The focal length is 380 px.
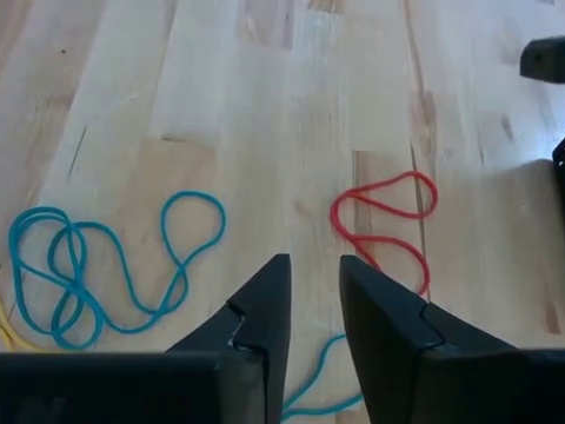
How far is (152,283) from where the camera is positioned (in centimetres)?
19.8

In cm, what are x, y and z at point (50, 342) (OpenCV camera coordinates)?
(-10.8, 6.0, 17.9)

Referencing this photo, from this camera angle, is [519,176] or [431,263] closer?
[431,263]

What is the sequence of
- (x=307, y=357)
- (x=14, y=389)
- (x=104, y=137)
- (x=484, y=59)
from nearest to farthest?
1. (x=14, y=389)
2. (x=307, y=357)
3. (x=104, y=137)
4. (x=484, y=59)

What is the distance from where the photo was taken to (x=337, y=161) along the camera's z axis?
250 millimetres

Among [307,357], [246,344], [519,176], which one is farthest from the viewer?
[519,176]

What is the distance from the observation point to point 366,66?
0.289 metres

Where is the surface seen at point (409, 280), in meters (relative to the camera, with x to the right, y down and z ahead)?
(0.075, 0.041, 0.226)

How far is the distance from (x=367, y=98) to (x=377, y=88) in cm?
1.3

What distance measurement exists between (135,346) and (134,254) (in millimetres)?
46

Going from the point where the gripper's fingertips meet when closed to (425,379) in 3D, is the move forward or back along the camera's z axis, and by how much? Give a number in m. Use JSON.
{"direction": "back", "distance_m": 0.049}

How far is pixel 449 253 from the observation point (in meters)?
0.238

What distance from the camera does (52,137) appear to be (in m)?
0.220

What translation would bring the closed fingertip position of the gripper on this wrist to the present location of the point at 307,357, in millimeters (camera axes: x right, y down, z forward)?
(1, 57, 89)

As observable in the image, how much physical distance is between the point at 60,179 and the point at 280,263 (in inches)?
6.61

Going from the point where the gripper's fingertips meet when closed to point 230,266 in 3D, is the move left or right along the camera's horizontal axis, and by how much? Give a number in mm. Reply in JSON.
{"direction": "left", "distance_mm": 40}

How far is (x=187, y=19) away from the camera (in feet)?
0.901

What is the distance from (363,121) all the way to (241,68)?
92 mm

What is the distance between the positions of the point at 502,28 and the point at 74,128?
360mm

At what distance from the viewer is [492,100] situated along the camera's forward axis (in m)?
0.301

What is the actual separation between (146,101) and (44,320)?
0.449 ft

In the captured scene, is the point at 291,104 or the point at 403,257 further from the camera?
the point at 291,104

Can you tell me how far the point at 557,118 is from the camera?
1.008ft

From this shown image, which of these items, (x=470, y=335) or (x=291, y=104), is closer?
(x=470, y=335)

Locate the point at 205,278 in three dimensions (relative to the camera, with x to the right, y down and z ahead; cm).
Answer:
(-4.1, 3.5, 20.5)

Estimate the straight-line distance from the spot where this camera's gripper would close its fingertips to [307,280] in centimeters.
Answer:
10.7

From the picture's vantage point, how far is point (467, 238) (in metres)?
0.245
